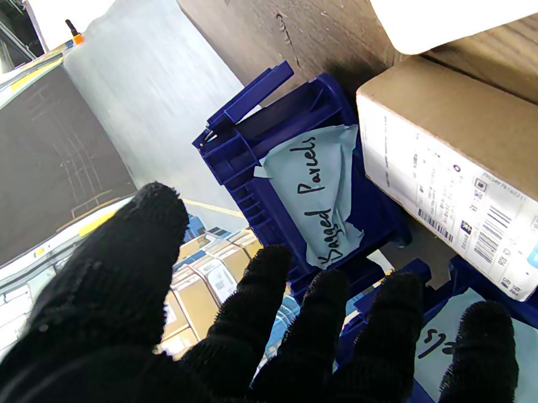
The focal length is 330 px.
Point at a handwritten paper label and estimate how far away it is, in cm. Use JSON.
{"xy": [306, 164], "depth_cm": 30.4}
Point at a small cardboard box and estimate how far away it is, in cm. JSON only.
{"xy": [515, 182], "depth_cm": 13.2}
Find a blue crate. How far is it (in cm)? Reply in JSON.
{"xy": [238, 138], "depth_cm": 28.4}
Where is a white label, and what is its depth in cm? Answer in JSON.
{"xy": [489, 221], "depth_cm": 15.4}
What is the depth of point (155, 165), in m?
0.71
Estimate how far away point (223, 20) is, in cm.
54.4
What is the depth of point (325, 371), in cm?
10.9
